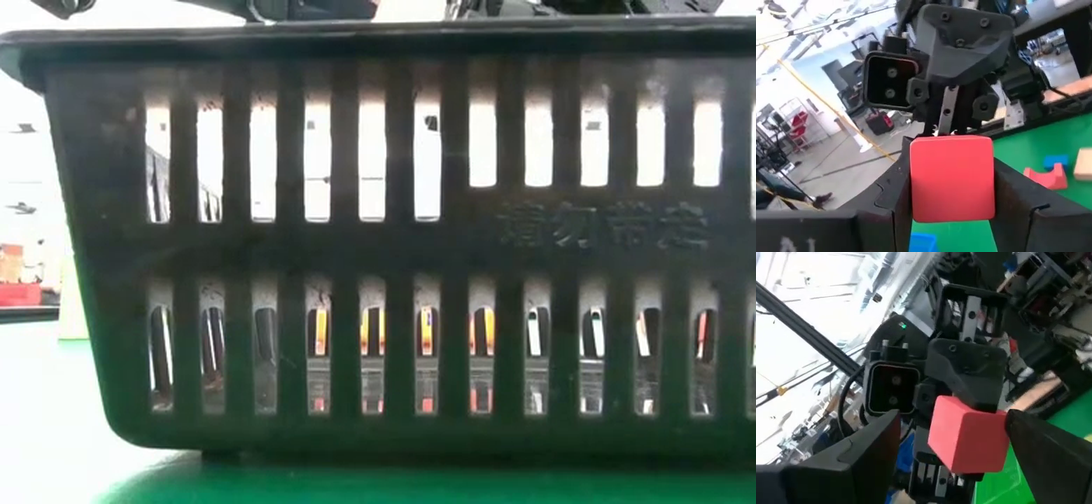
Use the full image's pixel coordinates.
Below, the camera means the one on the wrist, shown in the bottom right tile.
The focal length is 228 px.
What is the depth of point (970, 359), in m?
0.15
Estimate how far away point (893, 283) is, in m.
3.41
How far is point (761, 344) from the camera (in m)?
2.57
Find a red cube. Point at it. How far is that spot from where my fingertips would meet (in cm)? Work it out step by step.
Where the fingertips would meet: pixel (954, 418), depth ≈ 10.9 cm
Red cube: pixel (967, 432), depth ≈ 10.3 cm
Forward = object depth - fingertip depth = 10.3 - 10.9 = -0.6 cm
Right of the fingertips ≈ 0.6 cm
Down from the fingertips ≈ 0.6 cm
Total distance = √(forward² + right² + down²) = √((-0.6)² + 0.6² + 0.6²) = 1.0 cm
